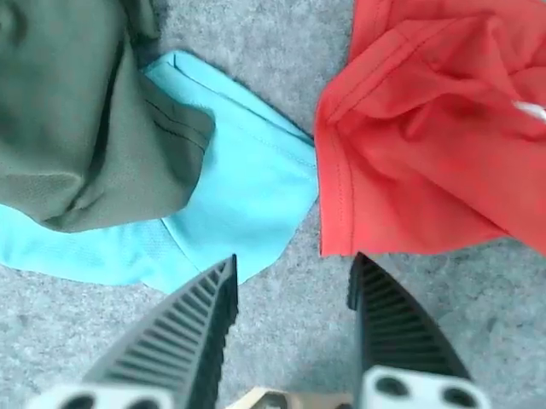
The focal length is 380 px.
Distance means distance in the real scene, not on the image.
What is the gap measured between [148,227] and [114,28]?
0.10 m

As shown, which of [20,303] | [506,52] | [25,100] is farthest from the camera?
[20,303]

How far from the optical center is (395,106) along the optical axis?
7.75 inches

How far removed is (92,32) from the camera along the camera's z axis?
0.17m

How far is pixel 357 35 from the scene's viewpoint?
200 millimetres

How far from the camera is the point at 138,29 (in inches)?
7.49

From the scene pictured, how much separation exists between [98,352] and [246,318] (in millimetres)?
100

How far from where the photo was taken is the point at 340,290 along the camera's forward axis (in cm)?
24.0

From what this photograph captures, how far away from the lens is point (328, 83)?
21.1cm

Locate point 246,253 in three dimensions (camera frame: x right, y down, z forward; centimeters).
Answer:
(-1.4, 2.7, 21.6)

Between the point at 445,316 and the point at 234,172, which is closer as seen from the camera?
the point at 234,172

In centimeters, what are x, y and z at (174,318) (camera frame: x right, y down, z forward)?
(-2.4, 2.8, 9.6)

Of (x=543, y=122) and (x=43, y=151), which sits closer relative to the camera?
(x=43, y=151)

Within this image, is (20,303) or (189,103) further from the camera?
(20,303)

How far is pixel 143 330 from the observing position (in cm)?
9.1

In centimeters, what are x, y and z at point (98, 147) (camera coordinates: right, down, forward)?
(-8.1, -2.7, 18.0)

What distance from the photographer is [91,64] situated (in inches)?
6.56

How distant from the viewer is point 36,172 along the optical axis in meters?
0.16

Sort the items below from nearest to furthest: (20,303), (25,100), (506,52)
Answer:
(25,100) < (506,52) < (20,303)

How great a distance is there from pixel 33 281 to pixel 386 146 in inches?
8.79

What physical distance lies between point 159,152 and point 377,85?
0.371 ft

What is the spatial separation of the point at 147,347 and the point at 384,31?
0.611 feet

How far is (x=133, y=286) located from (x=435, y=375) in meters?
0.20
